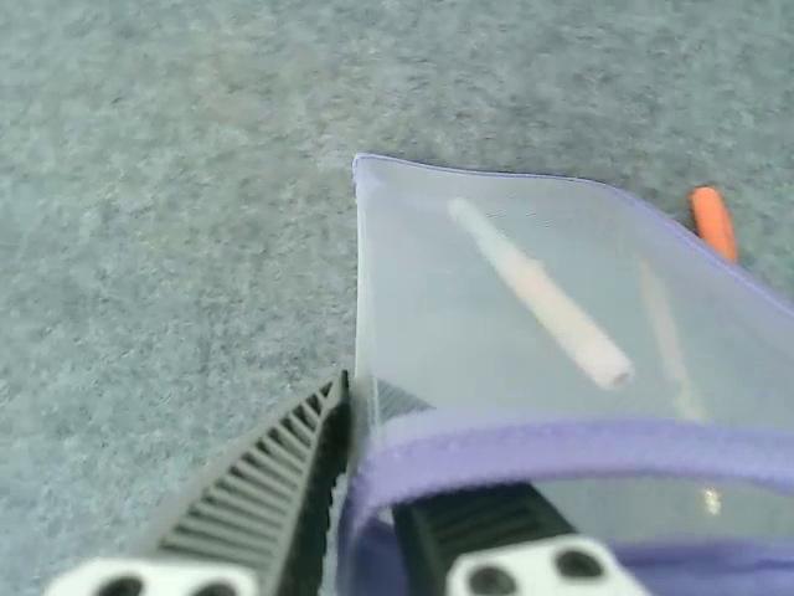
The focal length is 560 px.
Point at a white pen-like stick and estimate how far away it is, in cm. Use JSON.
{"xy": [539, 296], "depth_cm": 25.5}
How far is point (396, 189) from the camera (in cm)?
27.2
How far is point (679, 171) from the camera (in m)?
0.29
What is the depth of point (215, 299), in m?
0.27
